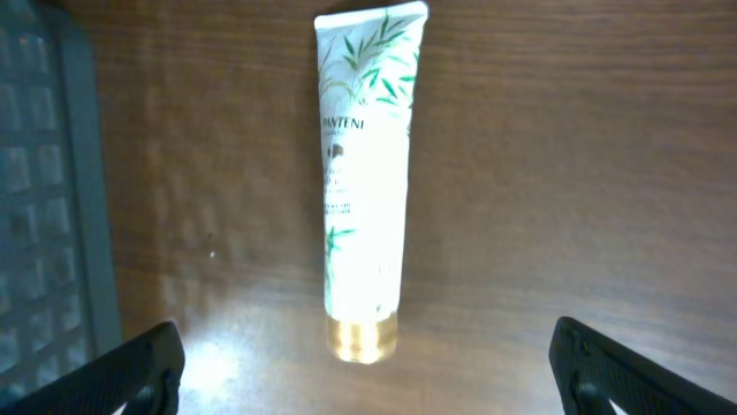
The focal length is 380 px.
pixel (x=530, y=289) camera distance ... 24.9 cm.
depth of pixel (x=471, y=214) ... 24.7 cm.
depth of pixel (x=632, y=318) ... 23.8 cm.
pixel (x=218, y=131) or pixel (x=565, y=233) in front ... Pixel (x=565, y=233).
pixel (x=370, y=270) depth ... 22.4 cm.
